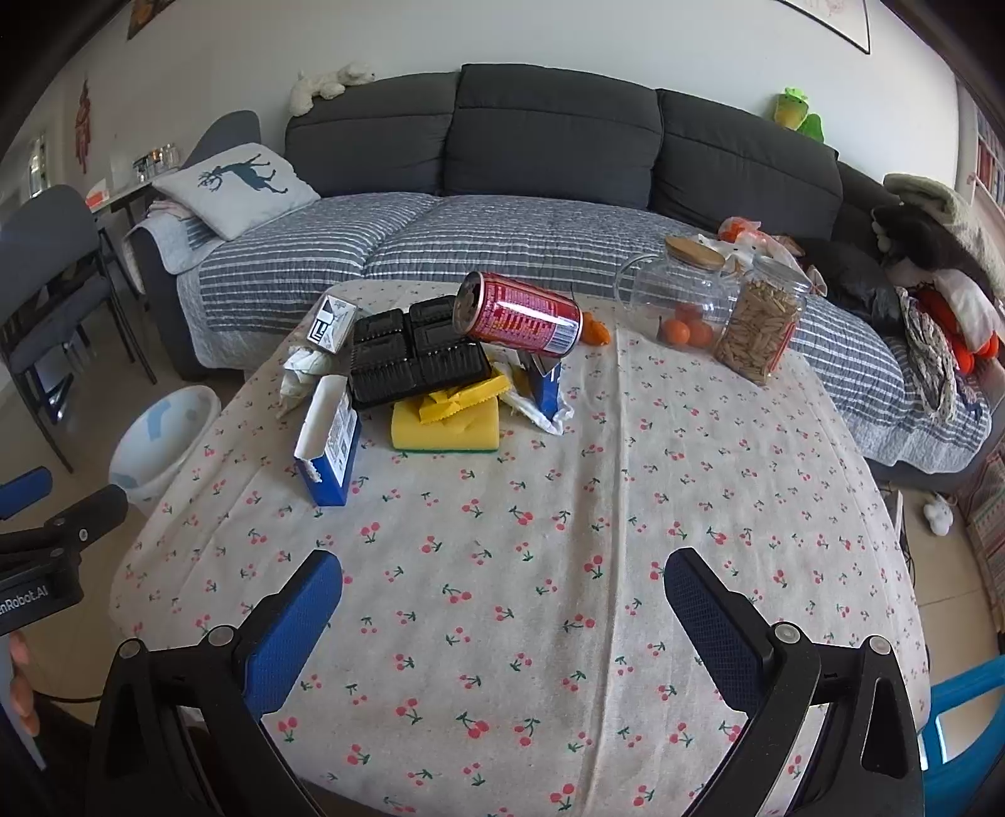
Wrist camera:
Which of the red can seen at [500, 310] and the yellow sponge seen at [472, 429] is the camera farther from? -> The yellow sponge
Please estimate how far the yellow sponge seen at [472, 429] lies from the red can seen at [500, 310]. Measure in centimeters. Roughly is fine. -> Roughly 10 cm
What length does the red can seen at [500, 310] have (centimeters)? Roughly is fine. -> Roughly 10 cm
